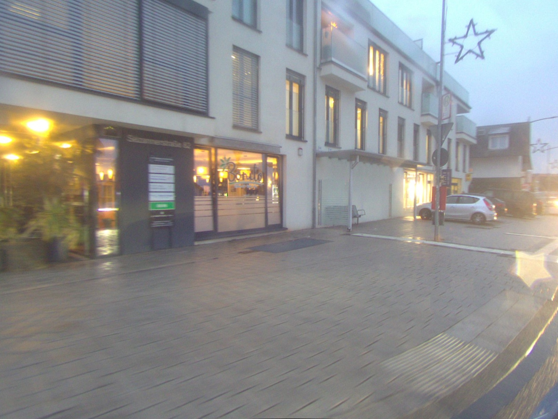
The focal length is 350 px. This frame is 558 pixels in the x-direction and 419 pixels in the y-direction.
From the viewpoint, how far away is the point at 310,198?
13695mm

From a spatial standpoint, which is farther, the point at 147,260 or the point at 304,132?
the point at 304,132

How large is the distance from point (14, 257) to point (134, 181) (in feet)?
8.96

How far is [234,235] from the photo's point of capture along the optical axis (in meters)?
10.9

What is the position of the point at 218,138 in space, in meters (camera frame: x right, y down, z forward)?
(-1.75, -1.96, 10.01)

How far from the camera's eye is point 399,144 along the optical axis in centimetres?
2073

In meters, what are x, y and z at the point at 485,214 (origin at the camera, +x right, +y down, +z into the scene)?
(10.53, 0.24, 17.20)

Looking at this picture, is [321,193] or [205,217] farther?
[321,193]

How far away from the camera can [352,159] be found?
1308 cm

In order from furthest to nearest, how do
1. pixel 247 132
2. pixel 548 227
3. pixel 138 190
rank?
pixel 548 227
pixel 247 132
pixel 138 190

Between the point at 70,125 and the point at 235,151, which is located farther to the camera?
the point at 235,151

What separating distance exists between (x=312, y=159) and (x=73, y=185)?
26.6ft

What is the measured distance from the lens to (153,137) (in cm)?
879

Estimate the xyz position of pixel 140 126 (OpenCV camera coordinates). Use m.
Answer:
(-3.29, -1.89, 8.36)

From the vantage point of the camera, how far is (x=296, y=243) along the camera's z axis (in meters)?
9.89

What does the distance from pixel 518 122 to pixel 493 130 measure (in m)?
5.60

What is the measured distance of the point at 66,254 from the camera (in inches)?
309

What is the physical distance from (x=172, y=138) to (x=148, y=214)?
2.00 metres

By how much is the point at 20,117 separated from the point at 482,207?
1867 cm

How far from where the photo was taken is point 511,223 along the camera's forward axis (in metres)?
18.1

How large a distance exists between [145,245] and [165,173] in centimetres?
180

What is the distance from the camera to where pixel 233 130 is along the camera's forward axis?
10.7 m

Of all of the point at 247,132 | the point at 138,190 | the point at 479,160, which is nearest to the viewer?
the point at 138,190
